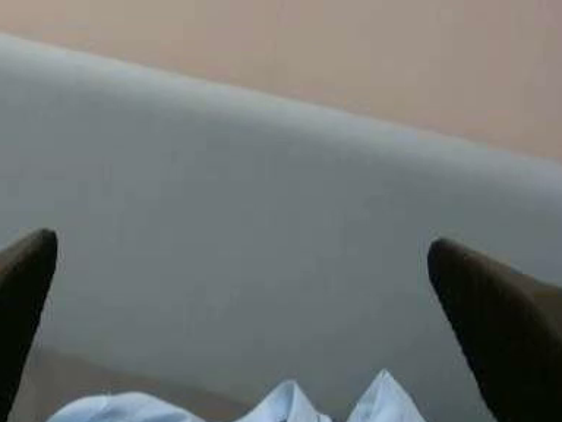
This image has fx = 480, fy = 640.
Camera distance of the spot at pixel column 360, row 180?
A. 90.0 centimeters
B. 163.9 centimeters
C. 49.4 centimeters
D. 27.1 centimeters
C.

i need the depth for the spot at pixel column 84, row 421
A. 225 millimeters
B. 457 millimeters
B.

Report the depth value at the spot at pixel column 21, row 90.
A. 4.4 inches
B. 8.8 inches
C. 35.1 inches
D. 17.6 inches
D.

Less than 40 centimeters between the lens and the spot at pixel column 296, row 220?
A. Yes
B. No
B.

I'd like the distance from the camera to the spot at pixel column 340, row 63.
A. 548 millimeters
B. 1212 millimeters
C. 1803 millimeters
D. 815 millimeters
A.

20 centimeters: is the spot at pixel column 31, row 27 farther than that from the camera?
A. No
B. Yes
B.

